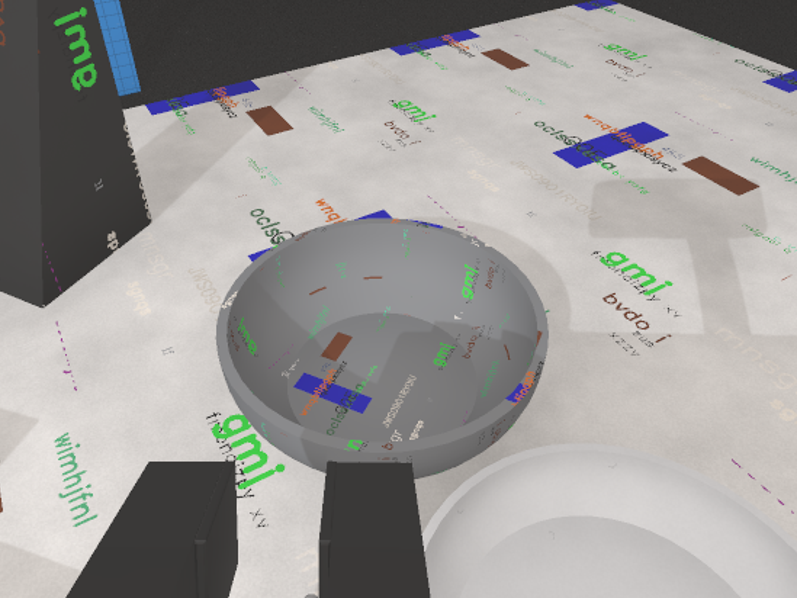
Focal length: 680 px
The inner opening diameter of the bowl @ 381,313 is 10.0 cm.
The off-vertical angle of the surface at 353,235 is 3°.
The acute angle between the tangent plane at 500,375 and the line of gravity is 45°.
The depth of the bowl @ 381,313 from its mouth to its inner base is 3.2 cm.
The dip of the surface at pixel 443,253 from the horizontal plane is 81°.
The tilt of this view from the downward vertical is 48°.
